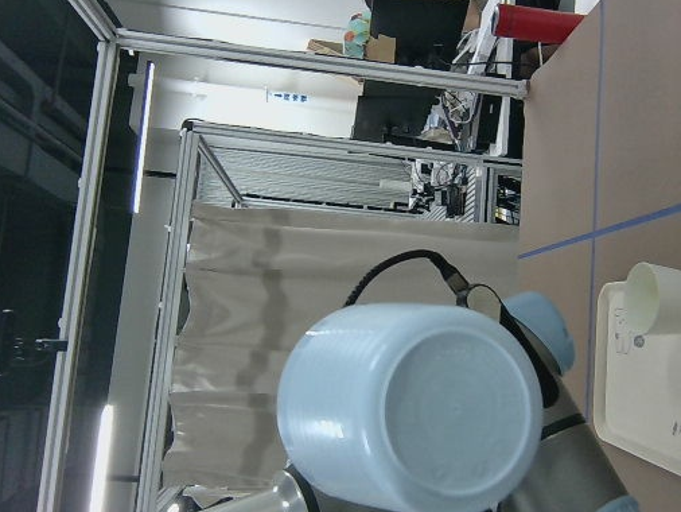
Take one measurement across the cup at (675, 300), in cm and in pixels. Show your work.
Physical size: about 6.4 cm
Opposite edges: (675, 270), (675, 332)
Size in pixels = 332 - 270 = 62 px
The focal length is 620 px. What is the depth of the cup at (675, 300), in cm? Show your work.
Distance from the camera = focal length * physical size / size in pixels = 620 * 6.4 / 62 = 64.0 cm
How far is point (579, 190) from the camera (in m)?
1.07
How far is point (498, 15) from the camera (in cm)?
125.3
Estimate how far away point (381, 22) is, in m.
2.12
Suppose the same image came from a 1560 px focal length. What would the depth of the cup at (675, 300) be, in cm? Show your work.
Distance from the camera = focal length * physical size / size in pixels = 1560 * 6.4 / 62 = 161.0 cm
